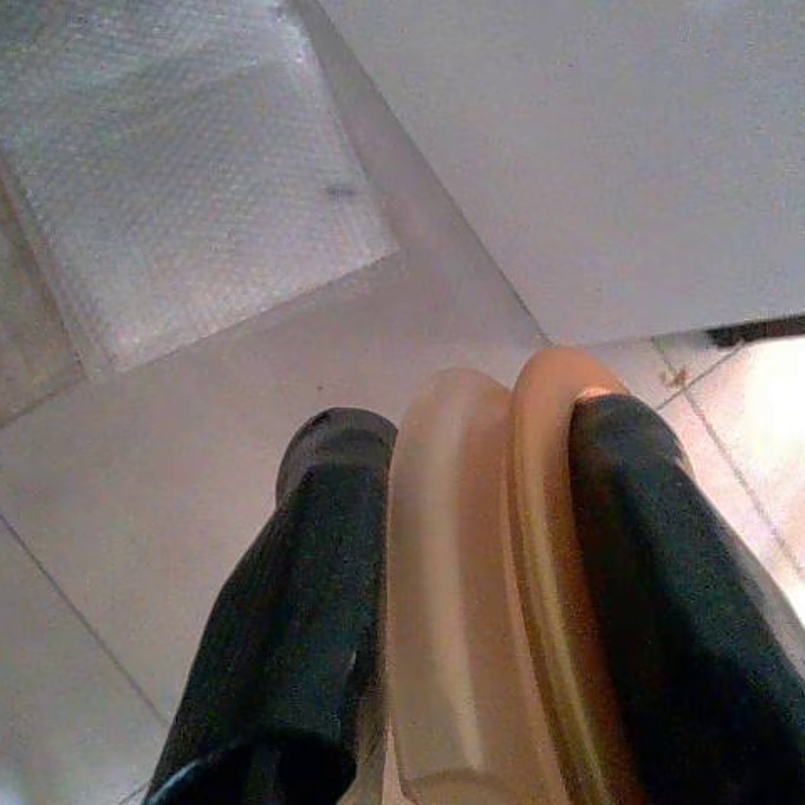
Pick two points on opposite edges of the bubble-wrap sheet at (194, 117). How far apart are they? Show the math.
Physical size ~ 28.4 cm
Edges: (18, 195), (315, 64)
Size in the image = sqrt((315 - 18)**2 + (195 - 64)**2) = 325 px
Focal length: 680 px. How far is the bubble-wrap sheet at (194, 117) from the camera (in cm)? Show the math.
Depth = focal length * physical size / size in the image = 680 * 28.4 / 325 = 59.4 cm
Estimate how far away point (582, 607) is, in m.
0.068
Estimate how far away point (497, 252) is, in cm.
63.4
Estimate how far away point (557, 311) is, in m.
0.598
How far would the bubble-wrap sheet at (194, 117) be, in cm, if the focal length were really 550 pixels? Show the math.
Depth = focal length * physical size / size in the image = 550 * 28.4 / 325 = 48.1 cm
